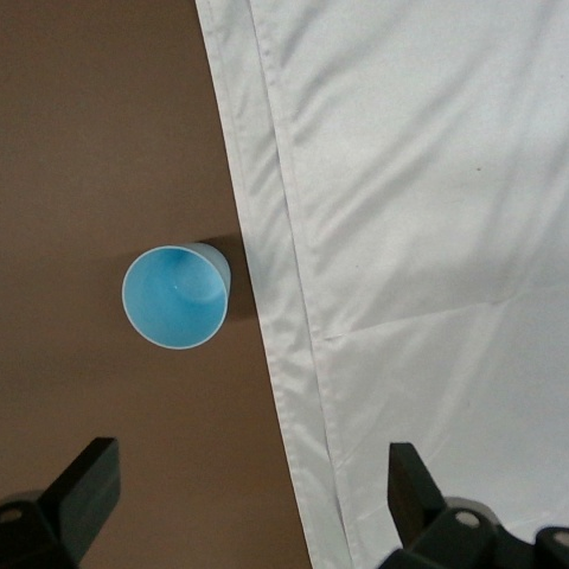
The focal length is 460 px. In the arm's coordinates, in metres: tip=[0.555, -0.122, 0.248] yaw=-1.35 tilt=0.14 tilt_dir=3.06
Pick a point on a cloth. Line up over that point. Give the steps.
Cloth: pixel (443, 165)
Going straight down, the gripper lands at: (283, 296)
Offset right in the picture ≈ 0.133 m
Offset up in the picture ≈ 0.110 m
Picture right, in the arm's axes = (cos(yaw), sin(yaw)) = (cos(-1.35), sin(-1.35)) = (0.219, -0.976)
Picture up, in the arm's axes = (-sin(yaw), cos(yaw)) = (0.976, 0.219)
Move = offset right × picture right + offset up × picture up = 0.133 × (0.219, -0.976) + 0.110 × (0.976, 0.219) = (0.136, -0.106) m
New position = tip + move = (0.555, -0.122) + (0.136, -0.106) = (0.691, -0.228) m
Length of the move = √(0.136² + (-0.106)²) = 0.172 m
Lined up to begin with (within 0.02 m)? 0.172 ≥ 0.02, so no
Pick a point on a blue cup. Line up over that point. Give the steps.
Blue cup: pixel (176, 287)
Going straight down, the gripper lands at: (283, 296)
Offset right in the picture ≈ -0.096 m
Offset up in the picture ≈ 0.009 m
Picture right, in the arm's axes = (cos(yaw), sin(yaw)) = (cos(-1.35), sin(-1.35)) = (0.219, -0.976)
Picture up, in the arm's axes = (-sin(yaw), cos(yaw)) = (0.976, 0.219)
Move = offset right × picture right + offset up × picture up = -0.096 × (0.219, -0.976) + 0.009 × (0.976, 0.219) = (-0.012, 0.096) m
New position = tip + move = (0.555, -0.122) + (-0.012, 0.096) = (0.543, -0.026) m
Length of the move = √((-0.012)² + 0.096²) = 0.097 m
Lined up to begin with (within 0.02 m)? 0.097 ≥ 0.02, so no
